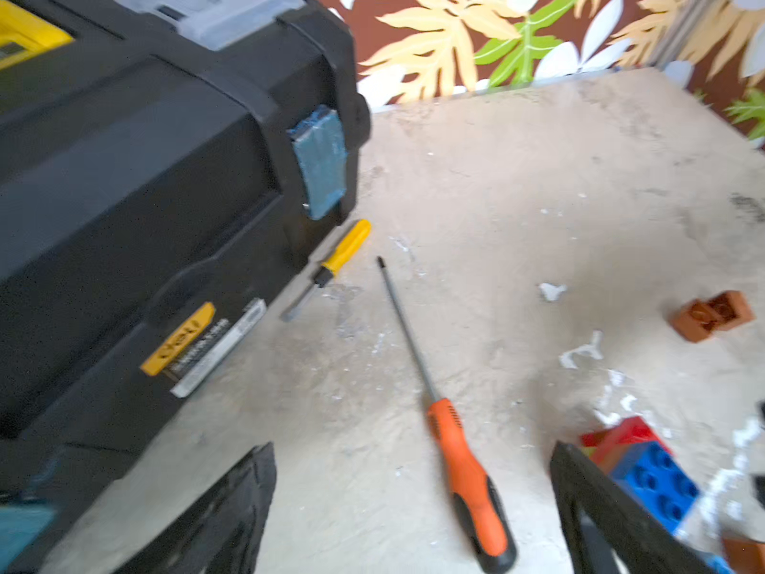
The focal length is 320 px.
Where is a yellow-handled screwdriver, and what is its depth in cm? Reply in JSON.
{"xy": [358, 234], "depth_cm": 33.4}
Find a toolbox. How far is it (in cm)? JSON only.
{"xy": [148, 204], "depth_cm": 14.8}
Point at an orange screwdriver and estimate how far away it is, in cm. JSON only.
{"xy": [476, 501], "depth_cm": 21.8}
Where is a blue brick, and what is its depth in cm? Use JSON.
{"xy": [648, 475], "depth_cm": 17.8}
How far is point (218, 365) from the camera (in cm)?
26.7
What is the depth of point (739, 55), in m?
0.604
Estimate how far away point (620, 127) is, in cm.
53.4
